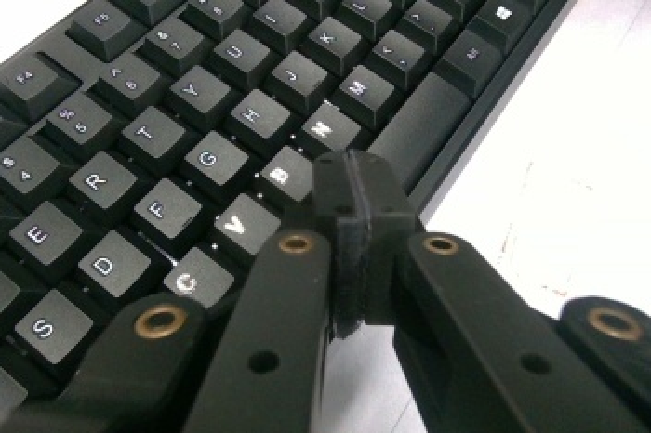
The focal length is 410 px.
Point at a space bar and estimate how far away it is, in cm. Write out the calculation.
Location: (417, 116)
Endpoints: (397, 113), (440, 145)
Size in pixels = sqrt((440 - 397)^2 + (145 - 113)^2) = 54 px
Real size: about 1.6 cm
Depth = focal length * real size / size in pixels = 410 * 1.6 / 54 = 12.1 cm
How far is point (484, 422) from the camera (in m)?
0.052
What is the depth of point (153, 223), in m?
0.104
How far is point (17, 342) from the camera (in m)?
0.095
